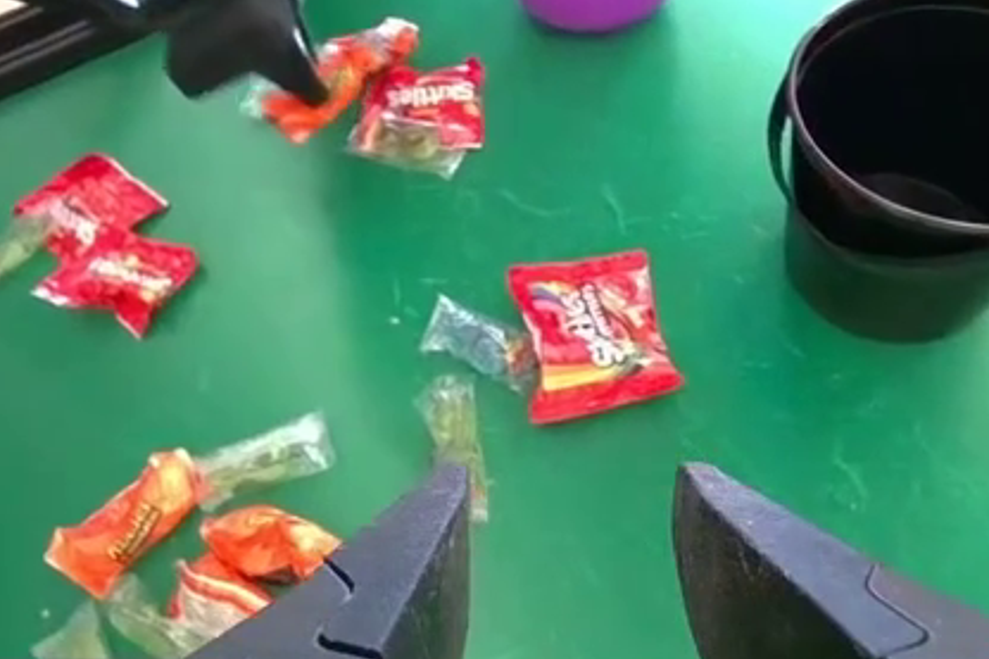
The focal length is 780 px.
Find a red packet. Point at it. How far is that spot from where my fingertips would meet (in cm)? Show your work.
Where the fingertips would meet: pixel (591, 507), depth ~ 10.9 cm
Red packet: pixel (583, 298), depth ~ 42.1 cm
Forward = object depth - fingertip depth = 42.1 - 10.9 = 31.2 cm
Right of the fingertips ~ 2.6 cm
Down from the fingertips ~ -6.0 cm
Distance = sqrt(forward**2 + right**2 + down**2) = sqrt(31.2**2 + 2.6**2 + (-6.0)**2) = 31.9 cm
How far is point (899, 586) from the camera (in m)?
0.070
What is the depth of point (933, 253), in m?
0.311
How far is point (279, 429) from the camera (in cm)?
41.7
